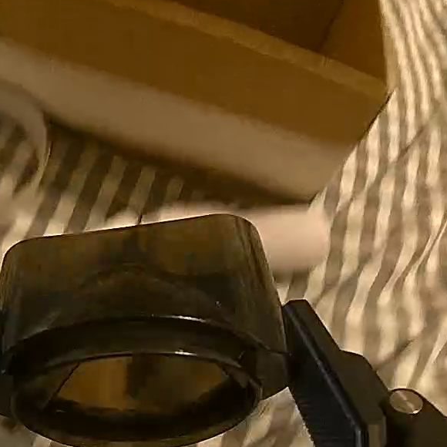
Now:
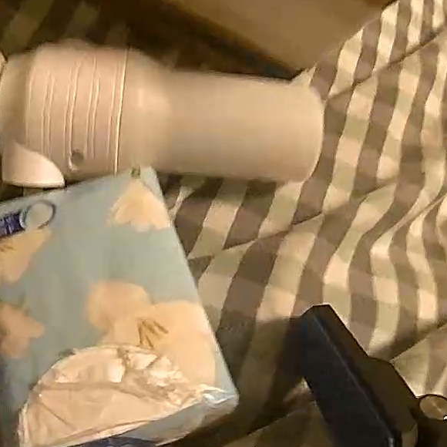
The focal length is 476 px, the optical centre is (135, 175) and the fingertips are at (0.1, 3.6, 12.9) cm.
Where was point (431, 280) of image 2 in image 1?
[422, 312]
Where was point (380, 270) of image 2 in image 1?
[383, 309]
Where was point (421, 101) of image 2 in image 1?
[398, 198]
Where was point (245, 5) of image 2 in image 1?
[265, 164]
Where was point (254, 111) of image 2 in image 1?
[286, 229]
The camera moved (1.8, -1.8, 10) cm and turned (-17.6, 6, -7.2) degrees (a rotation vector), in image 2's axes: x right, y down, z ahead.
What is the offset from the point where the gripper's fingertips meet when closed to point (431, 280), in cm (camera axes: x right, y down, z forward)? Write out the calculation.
In image 1: (422, 312)
Lens distortion: too large to triangulate
Depth by eye ≈ 13.2 cm
Right of the camera ≈ 9.8 cm
Down from the camera ≈ 3.5 cm
Offset = (right, down, depth) − fingertips = (9.8, 3.5, 13.2) − (0.1, 3.6, 12.9) = (9.7, -0.1, 0.3) cm
Between the fingers? no
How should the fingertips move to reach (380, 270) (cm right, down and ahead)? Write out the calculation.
In image 1: (383, 309)
Lens distortion: too large to triangulate
Depth by eye ≈ 12.9 cm
Right of the camera ≈ 7.4 cm
Down from the camera ≈ 2.9 cm
Offset = (right, down, depth) − fingertips = (7.4, 2.9, 12.9) − (0.1, 3.6, 12.9) = (7.3, -0.7, 0.0) cm
Between the fingers? no
